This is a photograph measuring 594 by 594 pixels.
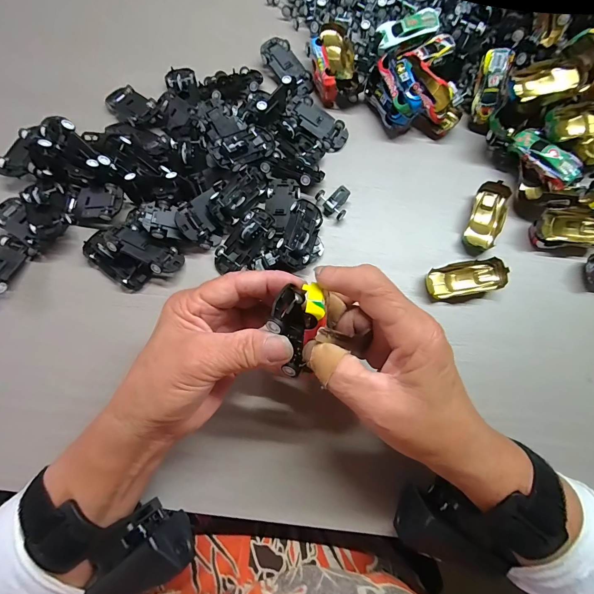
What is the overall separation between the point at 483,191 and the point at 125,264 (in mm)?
332

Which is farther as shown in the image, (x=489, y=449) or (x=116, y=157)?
(x=116, y=157)

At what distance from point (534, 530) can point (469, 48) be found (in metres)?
0.404

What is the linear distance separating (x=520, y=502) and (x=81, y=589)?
274 mm

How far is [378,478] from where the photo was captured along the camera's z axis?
0.246m

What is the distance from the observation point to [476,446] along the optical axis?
0.560ft

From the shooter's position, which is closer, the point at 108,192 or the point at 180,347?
the point at 180,347

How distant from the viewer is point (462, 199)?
1.011 ft

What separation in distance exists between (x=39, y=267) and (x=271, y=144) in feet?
0.765

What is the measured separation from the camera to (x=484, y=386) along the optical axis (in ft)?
0.918

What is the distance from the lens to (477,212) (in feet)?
1.014

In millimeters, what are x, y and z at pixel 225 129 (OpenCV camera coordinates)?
(-63, -149, 287)

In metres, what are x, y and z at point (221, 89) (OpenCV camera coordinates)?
(-0.074, -0.204, 0.316)

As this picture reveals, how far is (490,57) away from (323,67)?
158mm

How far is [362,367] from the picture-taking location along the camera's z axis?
0.565 feet

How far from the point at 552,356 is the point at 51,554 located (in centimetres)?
38.7

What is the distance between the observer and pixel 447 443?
165mm

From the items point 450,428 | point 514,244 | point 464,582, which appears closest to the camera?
point 450,428

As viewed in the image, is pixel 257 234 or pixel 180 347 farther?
pixel 257 234

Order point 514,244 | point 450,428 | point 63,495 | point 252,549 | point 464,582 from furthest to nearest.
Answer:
point 464,582 → point 514,244 → point 252,549 → point 63,495 → point 450,428

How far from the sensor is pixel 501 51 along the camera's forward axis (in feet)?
0.989

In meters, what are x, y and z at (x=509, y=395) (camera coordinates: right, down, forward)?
(0.184, 0.085, 0.279)

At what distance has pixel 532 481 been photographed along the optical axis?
0.176m
